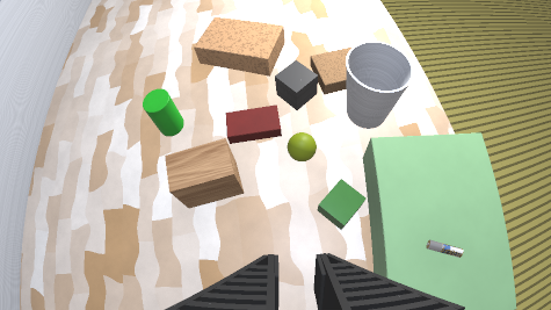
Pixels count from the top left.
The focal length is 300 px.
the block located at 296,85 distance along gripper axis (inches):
12.9
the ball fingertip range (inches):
10.9
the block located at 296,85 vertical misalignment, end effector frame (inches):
3.5 up
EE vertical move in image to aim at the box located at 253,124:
up
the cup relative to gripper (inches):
5.6 to the right, 4.3 up and 12.7 forward
